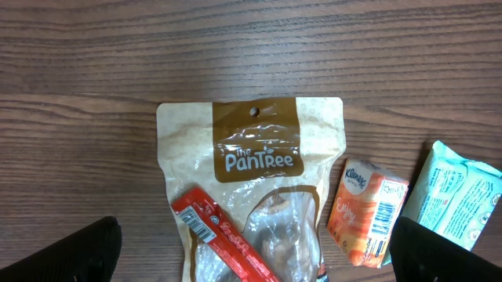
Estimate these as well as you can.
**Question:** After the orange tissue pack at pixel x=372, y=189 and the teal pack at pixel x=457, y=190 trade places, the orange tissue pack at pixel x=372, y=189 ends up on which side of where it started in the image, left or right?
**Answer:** right

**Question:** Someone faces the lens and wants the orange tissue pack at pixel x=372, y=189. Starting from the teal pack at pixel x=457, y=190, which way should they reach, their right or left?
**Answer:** right

